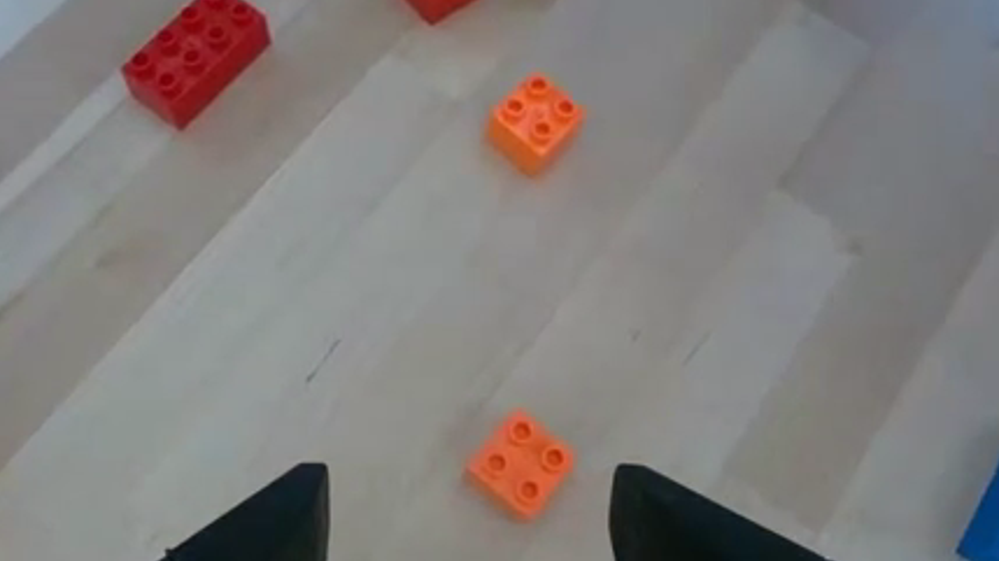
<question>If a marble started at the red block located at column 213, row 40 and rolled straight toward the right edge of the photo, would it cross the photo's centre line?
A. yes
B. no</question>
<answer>A. yes</answer>
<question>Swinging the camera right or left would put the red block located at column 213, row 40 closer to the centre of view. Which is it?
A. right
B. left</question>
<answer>B. left</answer>
